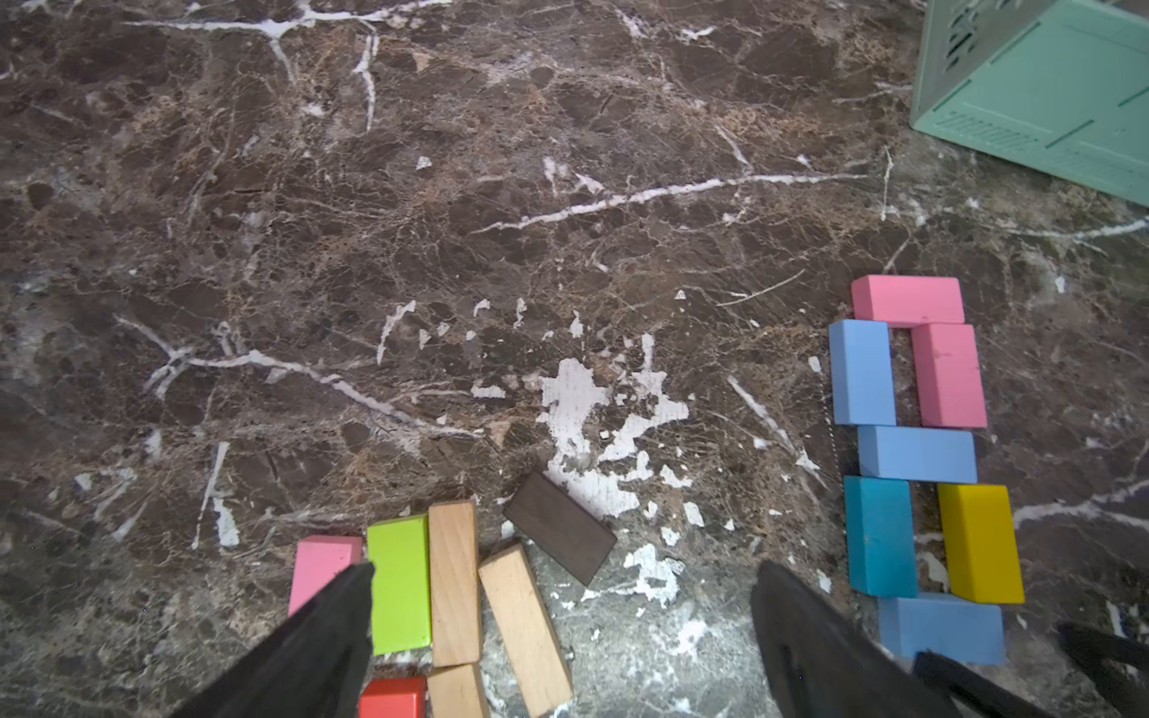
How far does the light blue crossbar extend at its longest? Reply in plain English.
close to 0.067m
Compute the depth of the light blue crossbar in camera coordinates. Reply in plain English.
It's 0.240m away.
